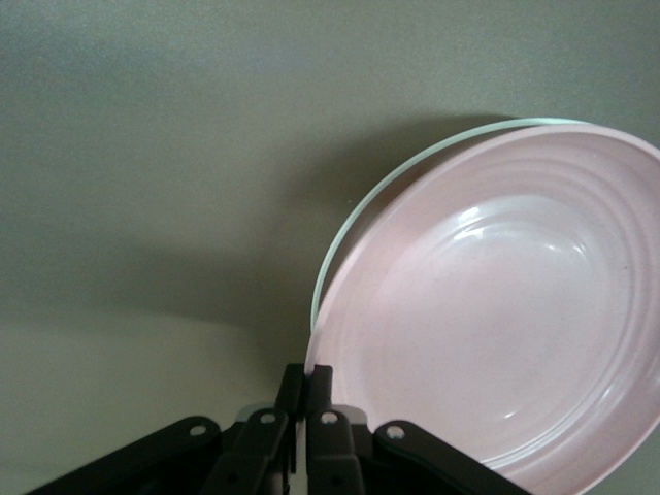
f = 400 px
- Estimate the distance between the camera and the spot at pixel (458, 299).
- From where the picture was taken, the spot at pixel (458, 299) is about 6.8 inches away.
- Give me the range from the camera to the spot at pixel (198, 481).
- Looking through the camera, the spot at pixel (198, 481) is about 4.3 inches away.
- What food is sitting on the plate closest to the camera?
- There is no food on that plate; it is empty.
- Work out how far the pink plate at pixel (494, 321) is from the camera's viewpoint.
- The pink plate at pixel (494, 321) has a depth from the camera of 7.0 inches.
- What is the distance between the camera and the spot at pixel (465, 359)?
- The camera sees the spot at pixel (465, 359) at a depth of 7.2 inches.
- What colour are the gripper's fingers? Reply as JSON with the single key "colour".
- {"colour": "black"}
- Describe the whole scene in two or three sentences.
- A black gripper at the bottom of the view is at the edge of a shiny pink plate, which fills much of the right side. Behind it, the pale blue-green rim of another round dish shows along the upper left edge. The background is a plain greyish surface with soft shadows on it.
